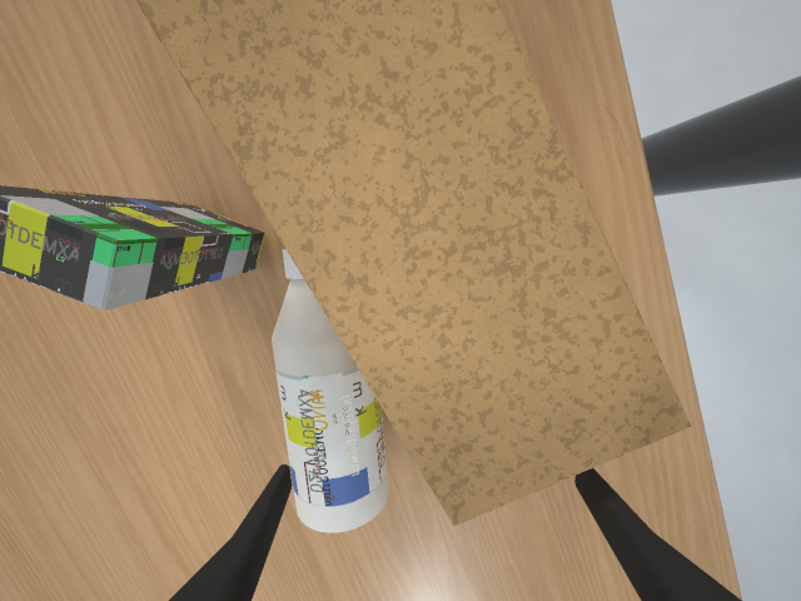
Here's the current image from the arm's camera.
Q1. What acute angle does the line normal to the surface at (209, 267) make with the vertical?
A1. 90°

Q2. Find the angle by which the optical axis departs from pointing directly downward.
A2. 12°

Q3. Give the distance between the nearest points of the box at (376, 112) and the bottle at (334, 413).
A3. 3 mm

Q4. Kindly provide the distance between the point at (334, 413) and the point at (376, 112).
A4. 128 mm

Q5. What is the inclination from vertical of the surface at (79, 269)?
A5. 90°

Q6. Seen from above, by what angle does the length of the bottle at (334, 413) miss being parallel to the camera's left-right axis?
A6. 86°

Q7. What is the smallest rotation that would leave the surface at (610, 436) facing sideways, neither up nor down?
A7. 90°

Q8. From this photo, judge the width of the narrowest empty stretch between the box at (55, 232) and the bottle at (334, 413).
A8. 21 mm

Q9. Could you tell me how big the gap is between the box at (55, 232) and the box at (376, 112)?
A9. 43 mm

